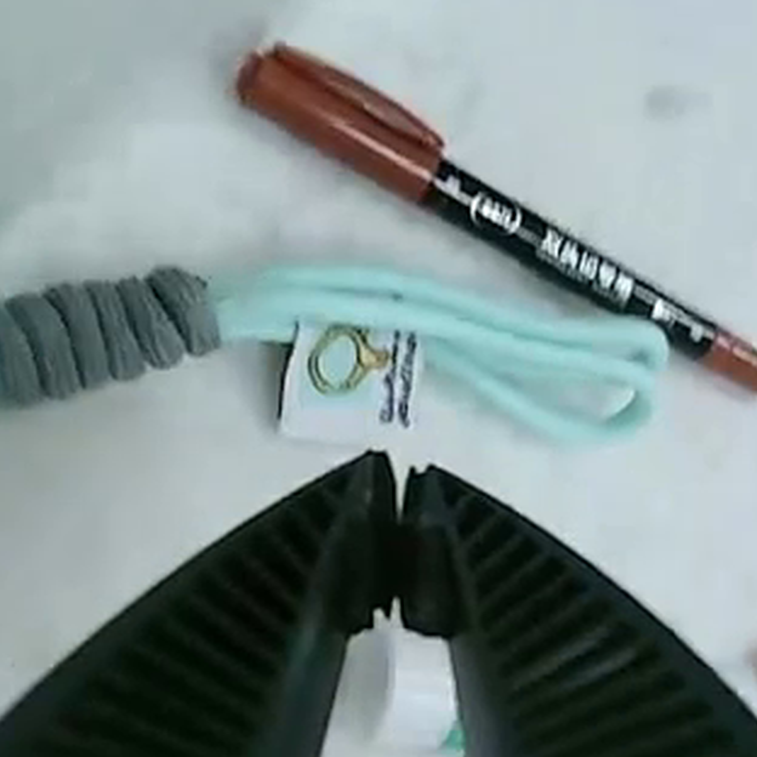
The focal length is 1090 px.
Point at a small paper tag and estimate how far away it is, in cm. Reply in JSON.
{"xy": [353, 379], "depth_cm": 20.8}
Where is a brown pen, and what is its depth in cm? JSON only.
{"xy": [299, 90], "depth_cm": 21.0}
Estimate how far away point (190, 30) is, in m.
0.215
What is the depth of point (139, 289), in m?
0.179
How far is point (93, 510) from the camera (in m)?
0.177
